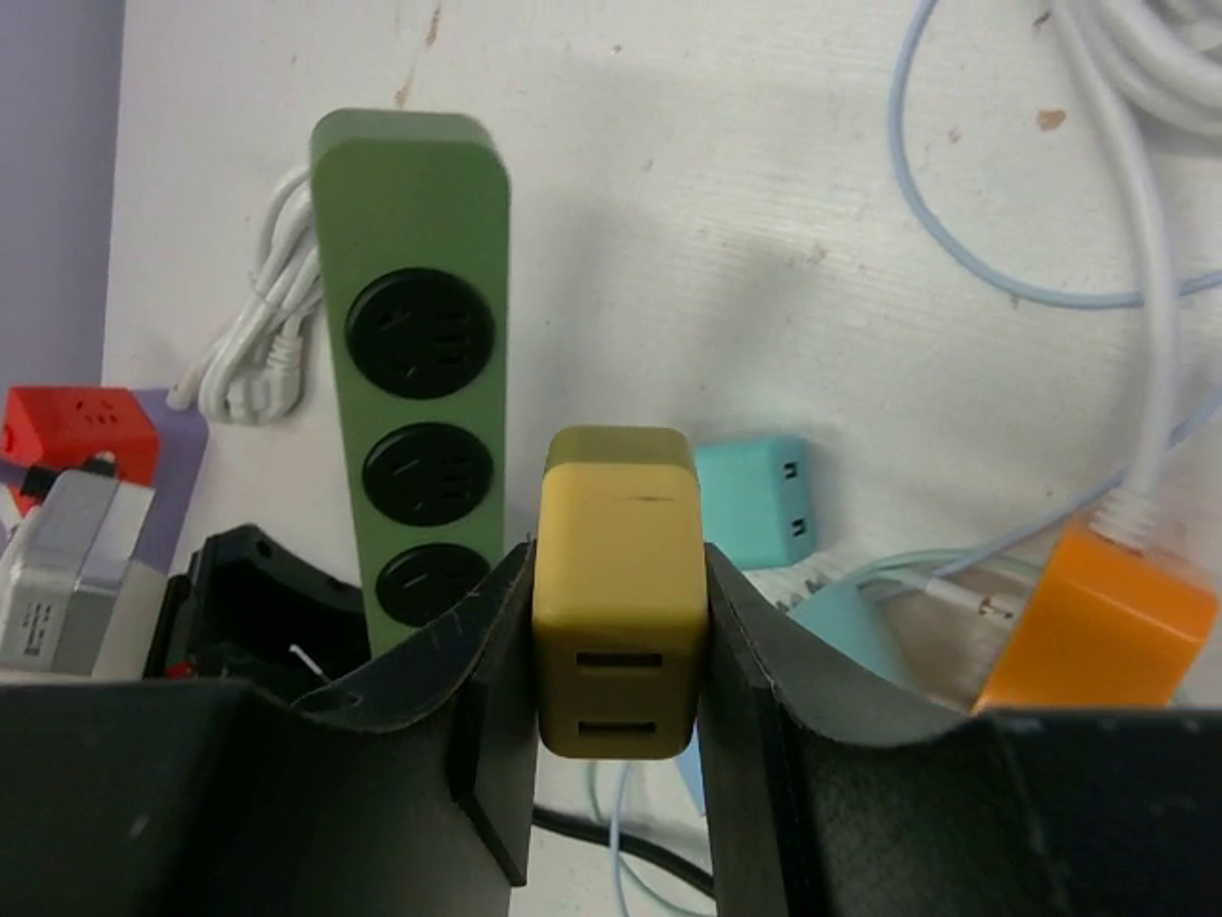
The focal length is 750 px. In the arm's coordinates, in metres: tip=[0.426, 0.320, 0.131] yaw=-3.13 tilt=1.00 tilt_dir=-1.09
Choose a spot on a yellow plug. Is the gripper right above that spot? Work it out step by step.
Yellow plug: at (621, 587)
Where the gripper would land: (813, 520)
Gap right in the image ≈ 0.024 m (as if seen from straight overhead; perspective puts the point's pixel left of the landing spot)
Gap up in the image ≈ 0.002 m
Image right, in the arm's axes = (cos(yaw), sin(yaw)) = (cos(-3.13), sin(-3.13)) = (-1.000, -0.012)
Image up, in the arm's axes = (-sin(yaw), cos(yaw)) = (0.012, -1.000)
Move = gap right · image right + gap up · image up = 0.024 · (-1.000, -0.012) + 0.002 · (0.012, -1.000) = (-0.024, -0.002) m
Target = tip + move = (0.426, 0.320) + (-0.024, -0.002) = (0.402, 0.318) m
Distance to move = √((-0.024)² + (-0.002)²) = 0.024 m
Lined up (within 0.02 m)? 0.024 ≥ 0.02, so no
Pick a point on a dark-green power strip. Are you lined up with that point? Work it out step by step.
Dark-green power strip: at (409, 186)
Where the gripper would land: (813, 520)
Gap right in the image ≈ -0.048 m
Gap up in the image ≈ 0.081 m
Image right, in the arm's axes = (cos(yaw), sin(yaw)) = (cos(-3.13), sin(-3.13)) = (-1.000, -0.012)
Image up, in the arm's axes = (-sin(yaw), cos(yaw)) = (0.012, -1.000)
Move = gap right · image right + gap up · image up = -0.048 · (-1.000, -0.012) + 0.081 · (0.012, -1.000) = (0.049, -0.080) m
Target = tip + move = (0.426, 0.320) + (0.049, -0.080) = (0.475, 0.240) m
Distance to move = √(0.049² + (-0.080)²) = 0.094 m
Lined up (within 0.02 m)? 0.094 ≥ 0.02, so no
